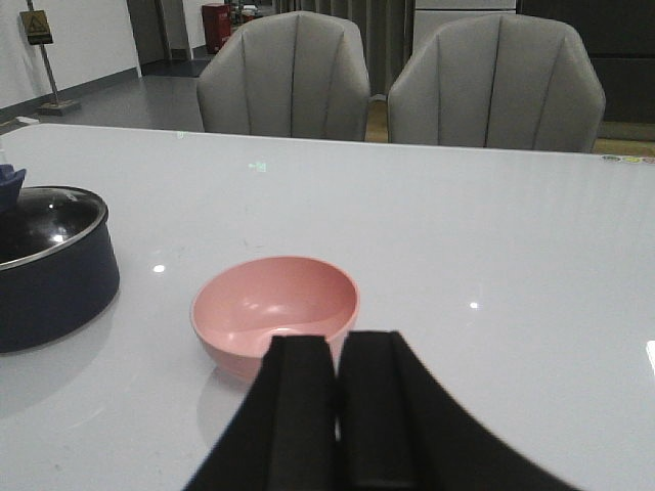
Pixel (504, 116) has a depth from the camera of 48 in.
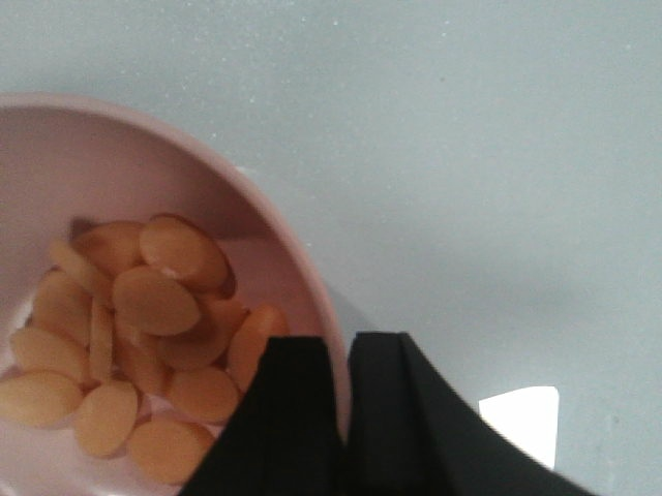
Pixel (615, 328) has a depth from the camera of 6 in.
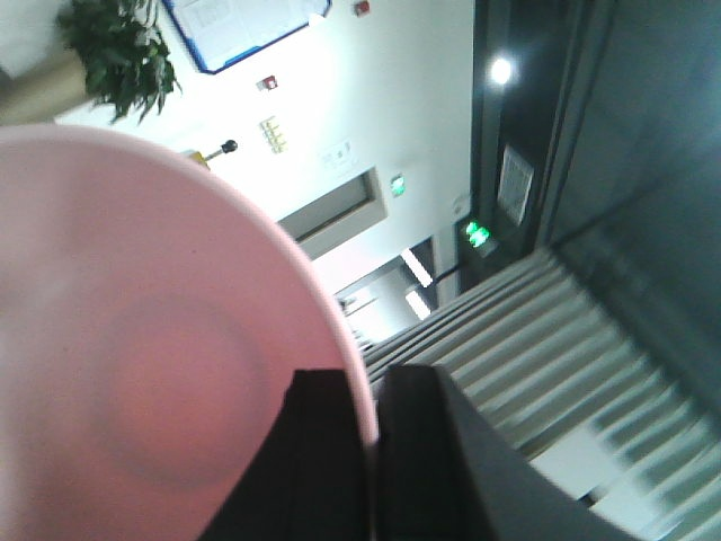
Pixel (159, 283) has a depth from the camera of 6 in.
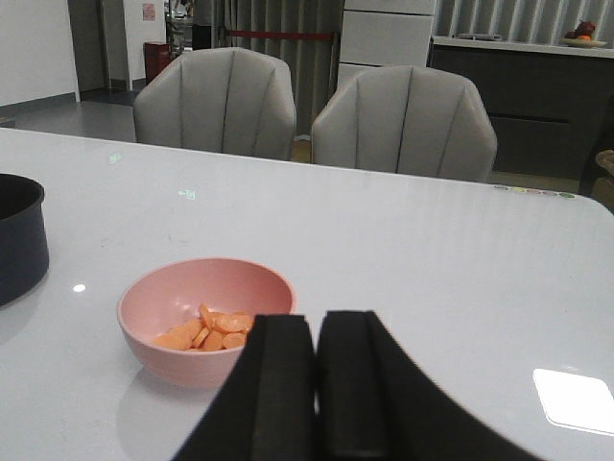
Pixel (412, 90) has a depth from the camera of 51 in.
